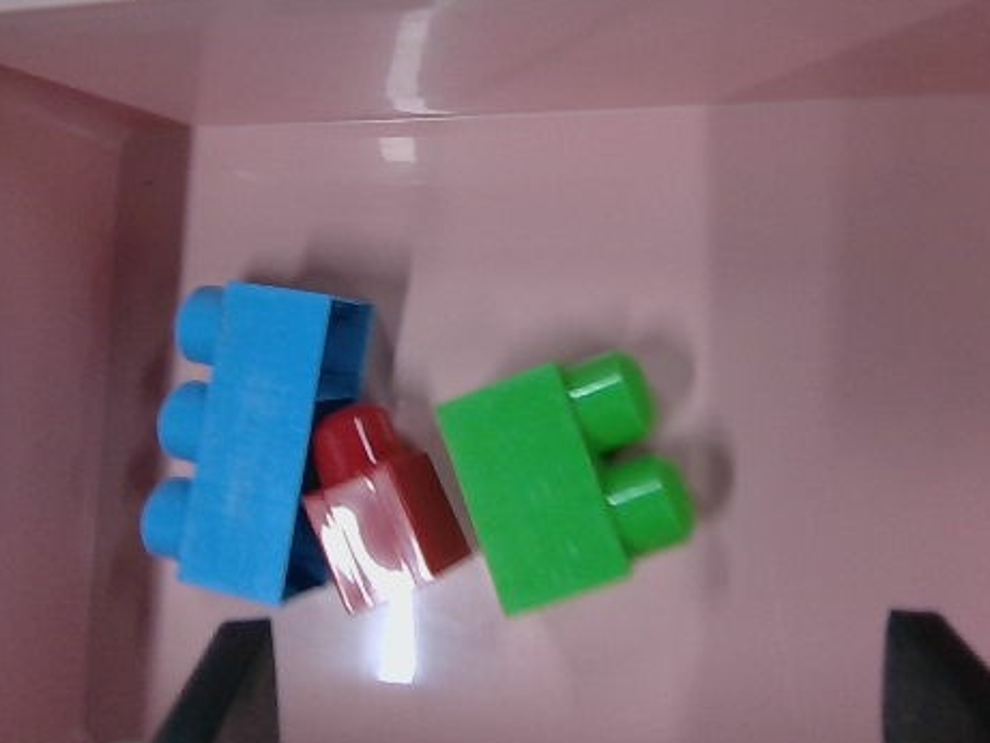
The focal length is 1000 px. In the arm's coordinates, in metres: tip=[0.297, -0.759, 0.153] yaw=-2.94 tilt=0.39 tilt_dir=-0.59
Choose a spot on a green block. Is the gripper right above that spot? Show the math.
Green block: at (565, 518)
Spot straight below the gripper: (671, 552)
Error right in the picture ~ -0.028 m
Error up in the picture ~ 0.010 m
Picture right, in the arm's axes = (cos(yaw), sin(yaw)) = (cos(-2.94), sin(-2.94)) = (-0.980, -0.200)
Picture up, in the arm's axes = (-sin(yaw), cos(yaw)) = (0.200, -0.980)
Move = error right * picture right + error up * picture up = -0.028 * (-0.980, -0.200) + 0.010 * (0.200, -0.980) = (0.029, -0.004) m
Target = tip + move = (0.297, -0.759) + (0.029, -0.004) = (0.326, -0.763) m
Distance to move = sqrt(0.029**2 + (-0.004)**2) = 0.029 m
Lined up (within 0.02 m)? 0.029 >= 0.02, so no
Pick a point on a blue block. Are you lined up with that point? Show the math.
Blue block: at (284, 351)
Spot straight below the gripper: (671, 552)
Error right in the picture ~ -0.113 m
Error up in the picture ~ 0.060 m
Picture right, in the arm's axes = (cos(yaw), sin(yaw)) = (cos(-2.94), sin(-2.94)) = (-0.980, -0.200)
Picture up, in the arm's axes = (-sin(yaw), cos(yaw)) = (0.200, -0.980)
Move = error right * picture right + error up * picture up = -0.113 * (-0.980, -0.200) + 0.060 * (0.200, -0.980) = (0.123, -0.036) m
Target = tip + move = (0.297, -0.759) + (0.123, -0.036) = (0.420, -0.795) m
Distance to move = sqrt(0.123**2 + (-0.036)**2) = 0.128 m
Lined up (within 0.02 m)? 0.128 >= 0.02, so no
